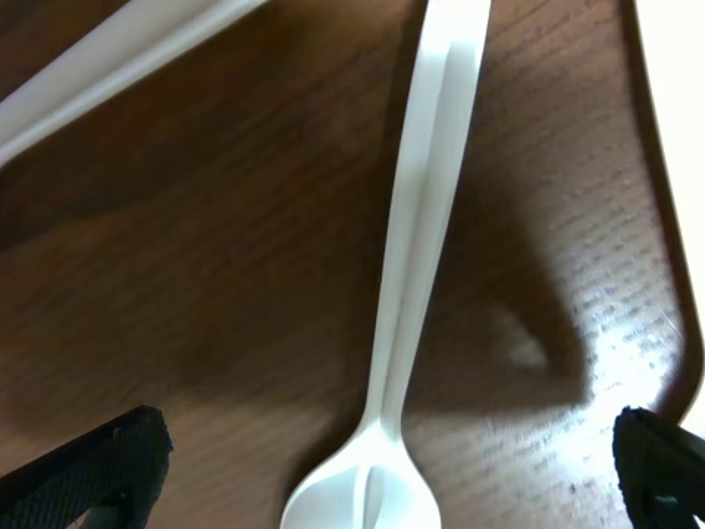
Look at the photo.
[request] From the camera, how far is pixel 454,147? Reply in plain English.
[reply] Somewhere near 8.8 centimeters.
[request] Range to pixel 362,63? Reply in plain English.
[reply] Estimated at 8.7 centimeters.
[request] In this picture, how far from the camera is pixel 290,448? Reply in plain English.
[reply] The depth is 10.9 centimeters.
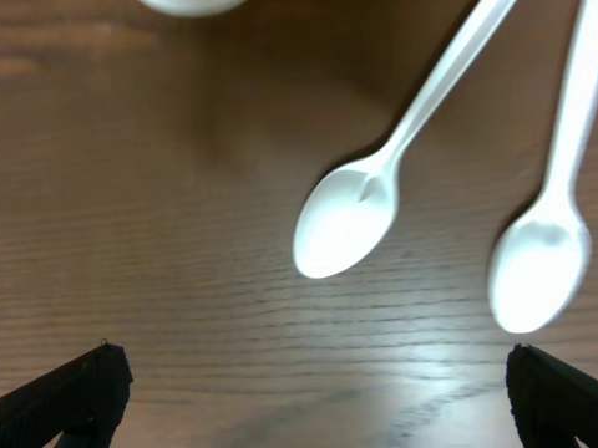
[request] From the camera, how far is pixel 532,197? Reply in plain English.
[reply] Somewhere near 17.4 centimeters.
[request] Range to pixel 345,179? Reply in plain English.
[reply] Estimated at 17.7 centimeters.
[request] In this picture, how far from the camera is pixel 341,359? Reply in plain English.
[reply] The depth is 20.3 centimeters.
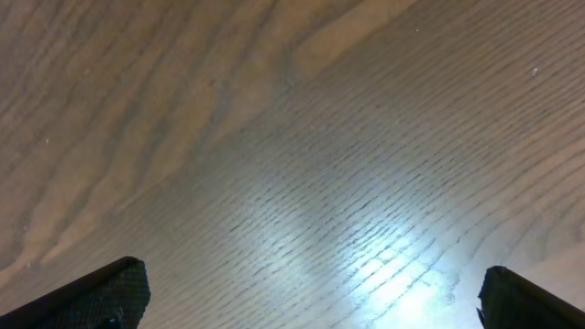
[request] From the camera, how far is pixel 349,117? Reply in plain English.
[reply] Somewhere near 20.2 centimeters.
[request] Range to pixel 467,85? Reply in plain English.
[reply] Estimated at 18.8 centimeters.
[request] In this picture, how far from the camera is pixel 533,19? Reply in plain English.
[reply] The depth is 17.3 centimeters.
